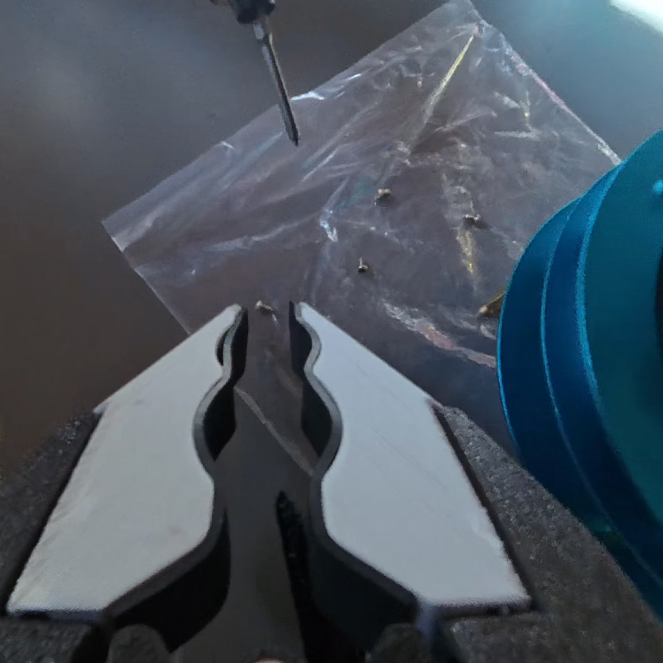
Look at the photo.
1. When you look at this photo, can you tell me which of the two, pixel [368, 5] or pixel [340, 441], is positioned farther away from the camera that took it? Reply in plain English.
Pixel [368, 5] is deeper.
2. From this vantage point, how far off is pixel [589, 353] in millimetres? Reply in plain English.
Estimated at 98 millimetres.
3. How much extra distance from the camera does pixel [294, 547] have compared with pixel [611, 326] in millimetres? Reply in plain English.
That's about 46 millimetres.
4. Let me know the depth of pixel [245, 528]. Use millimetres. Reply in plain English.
Estimated at 145 millimetres.
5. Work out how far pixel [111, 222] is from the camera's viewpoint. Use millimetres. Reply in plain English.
I'd say 165 millimetres.
